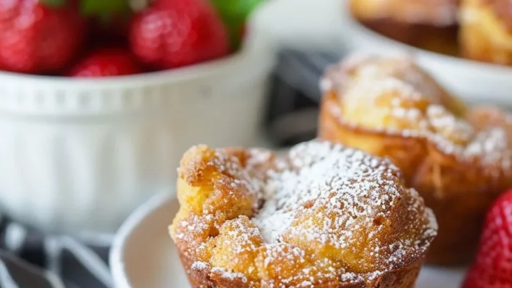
Operator: Tell me the distance between the camera and the spot at x=126, y=131.
Robot: The z-distance from the camera to the spot at x=126, y=131 is 37.2 centimetres.
Operator: How far away does the whole strawberry at x=106, y=63 sit from the point where this was shot?
Robot: Measured from the camera, the whole strawberry at x=106, y=63 is 36.6 centimetres away.
Operator: For this image, is the golden brown muffin at x=300, y=248 less than 20 centimetres away from the camera?
Robot: Nope.
Operator: Measure the second muffin behind at x=429, y=142 to the whole strawberry at x=106, y=63, straight line.
Robot: The Euclidean distance from the second muffin behind at x=429, y=142 to the whole strawberry at x=106, y=63 measures 11.4 centimetres.
Operator: What is the depth value of the second muffin behind at x=429, y=142?
Robot: Looking through the camera, the second muffin behind at x=429, y=142 is about 33.9 centimetres away.
Operator: What's the camera's distance to the spot at x=46, y=96?
Robot: Looking through the camera, the spot at x=46, y=96 is about 35.6 centimetres away.
